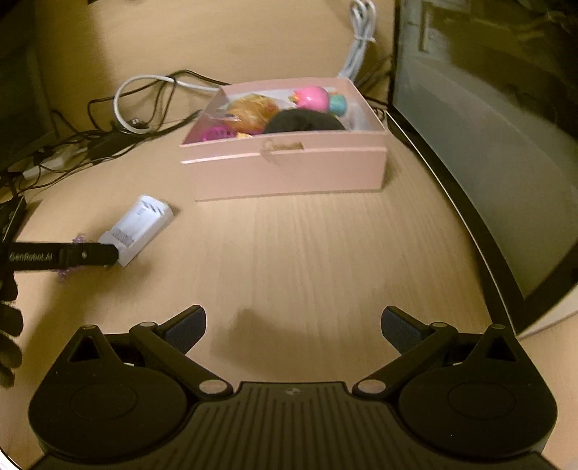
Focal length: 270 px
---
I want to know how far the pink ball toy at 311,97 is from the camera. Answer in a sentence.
The photo places the pink ball toy at 311,97 at a depth of 29.0 cm.
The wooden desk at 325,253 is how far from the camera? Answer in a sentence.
The camera's distance to the wooden desk at 325,253 comes out to 22.5 cm.
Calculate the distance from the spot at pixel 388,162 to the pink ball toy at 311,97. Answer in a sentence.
The estimated distance from the pink ball toy at 311,97 to the spot at pixel 388,162 is 12.3 cm.
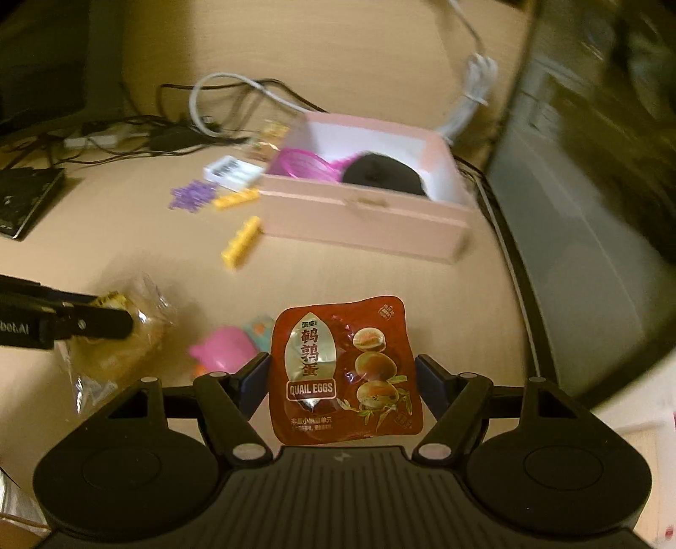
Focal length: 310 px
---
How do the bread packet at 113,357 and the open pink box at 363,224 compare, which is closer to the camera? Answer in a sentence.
Weighing the bread packet at 113,357 against the open pink box at 363,224 for camera distance, the nearer is the bread packet.
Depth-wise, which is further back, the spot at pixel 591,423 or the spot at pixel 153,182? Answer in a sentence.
Between the spot at pixel 591,423 and the spot at pixel 153,182, the one lying at greater depth is the spot at pixel 153,182.
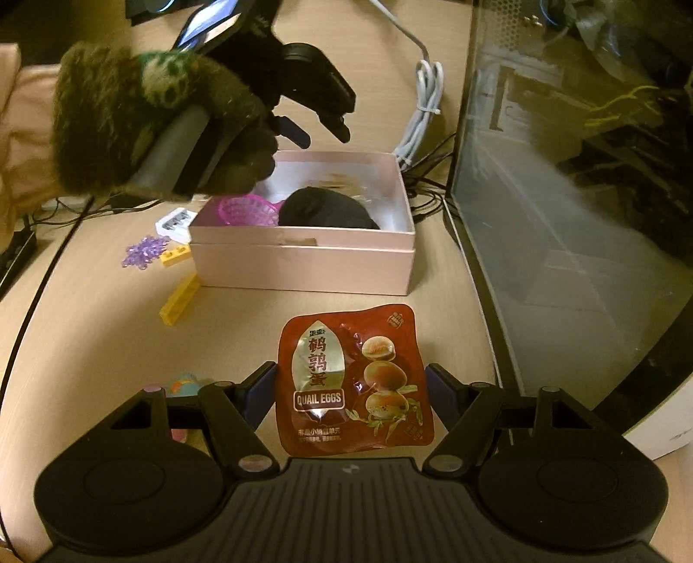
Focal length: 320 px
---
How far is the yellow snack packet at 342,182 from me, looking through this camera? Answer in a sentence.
Seen from the camera, the yellow snack packet at 342,182 lies at a depth of 38.7 cm.
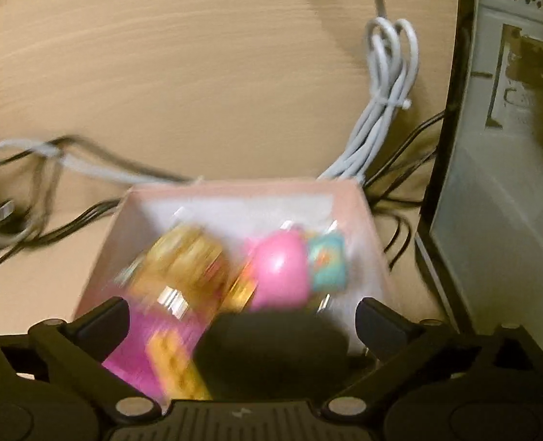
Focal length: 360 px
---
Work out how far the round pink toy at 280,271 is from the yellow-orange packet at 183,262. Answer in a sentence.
As the crow flies, the round pink toy at 280,271 to the yellow-orange packet at 183,262 is 6.3 cm.
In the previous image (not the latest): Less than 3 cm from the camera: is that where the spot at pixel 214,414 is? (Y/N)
N.
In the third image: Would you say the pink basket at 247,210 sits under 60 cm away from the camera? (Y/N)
Y.
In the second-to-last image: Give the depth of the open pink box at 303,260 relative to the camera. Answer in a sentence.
The open pink box at 303,260 lies at roughly 27.1 cm from the camera.
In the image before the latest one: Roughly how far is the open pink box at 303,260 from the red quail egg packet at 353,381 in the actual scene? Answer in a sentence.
The red quail egg packet at 353,381 lies at a distance from the open pink box at 303,260 of about 16.4 cm.
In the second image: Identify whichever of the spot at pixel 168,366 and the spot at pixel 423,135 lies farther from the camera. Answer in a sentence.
Measured from the camera, the farther of the spot at pixel 168,366 and the spot at pixel 423,135 is the spot at pixel 423,135.
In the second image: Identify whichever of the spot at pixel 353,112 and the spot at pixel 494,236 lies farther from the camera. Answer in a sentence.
Comparing the spot at pixel 353,112 with the spot at pixel 494,236, the object at greater depth is the spot at pixel 353,112.
